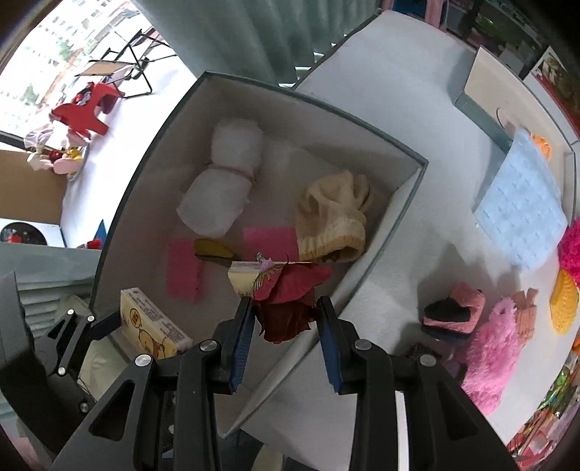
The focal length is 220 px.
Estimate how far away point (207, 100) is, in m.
0.168
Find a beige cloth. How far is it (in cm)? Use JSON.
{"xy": [331, 220], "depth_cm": 16.4}
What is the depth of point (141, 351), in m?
0.144
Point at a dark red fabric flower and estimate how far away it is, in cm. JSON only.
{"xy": [285, 295], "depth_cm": 10.5}
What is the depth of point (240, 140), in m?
0.188
